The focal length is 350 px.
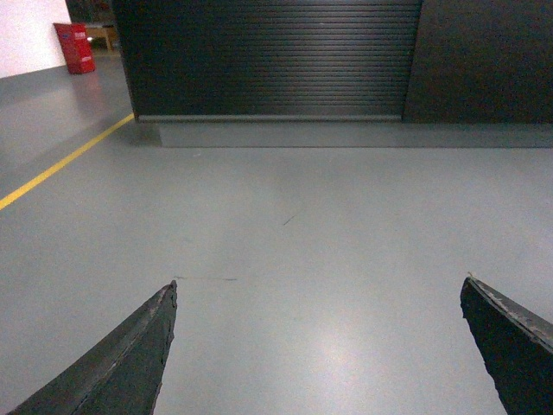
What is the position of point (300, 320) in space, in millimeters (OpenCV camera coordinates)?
(39, 252, 824)

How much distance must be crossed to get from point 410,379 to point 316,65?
4.440 ft

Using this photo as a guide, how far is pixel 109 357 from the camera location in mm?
71

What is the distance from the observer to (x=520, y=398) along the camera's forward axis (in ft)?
0.25

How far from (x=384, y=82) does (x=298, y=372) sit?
1.35 m

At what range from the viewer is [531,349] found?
7.3cm

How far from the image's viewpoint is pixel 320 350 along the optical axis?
755 mm

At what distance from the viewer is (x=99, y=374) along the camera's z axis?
0.220 ft

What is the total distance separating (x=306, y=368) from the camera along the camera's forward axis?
721mm

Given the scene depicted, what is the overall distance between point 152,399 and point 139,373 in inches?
0.55

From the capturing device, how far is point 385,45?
5.004 feet

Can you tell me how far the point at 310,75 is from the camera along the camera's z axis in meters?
1.60

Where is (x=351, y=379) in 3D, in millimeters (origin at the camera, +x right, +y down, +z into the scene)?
(136, 335, 699)

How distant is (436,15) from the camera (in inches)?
55.87

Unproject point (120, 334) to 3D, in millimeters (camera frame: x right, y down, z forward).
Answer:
(-37, 27, 79)

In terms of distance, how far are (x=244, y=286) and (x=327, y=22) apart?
1.22 metres

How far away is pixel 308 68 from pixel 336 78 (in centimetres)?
13.9
